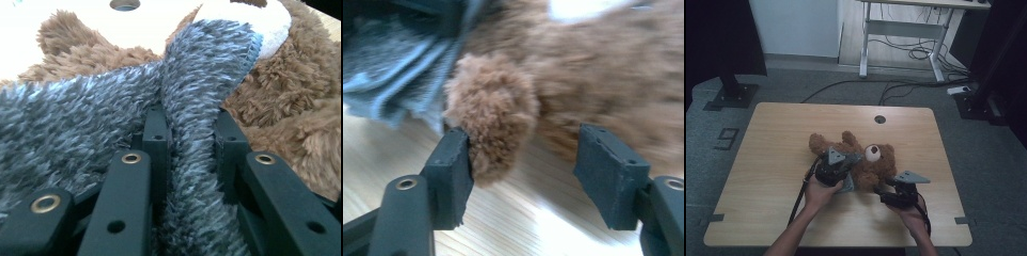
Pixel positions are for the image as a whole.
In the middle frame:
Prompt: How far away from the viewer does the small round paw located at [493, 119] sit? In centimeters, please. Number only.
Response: 9.1

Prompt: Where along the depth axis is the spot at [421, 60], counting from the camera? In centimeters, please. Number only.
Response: 15.4

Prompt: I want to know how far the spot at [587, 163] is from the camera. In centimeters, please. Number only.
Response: 9.1

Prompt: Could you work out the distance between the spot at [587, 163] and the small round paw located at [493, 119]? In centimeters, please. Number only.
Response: 4.1

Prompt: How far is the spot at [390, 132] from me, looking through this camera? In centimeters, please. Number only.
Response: 23.9

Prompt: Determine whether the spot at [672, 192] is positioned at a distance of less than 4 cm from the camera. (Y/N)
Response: N

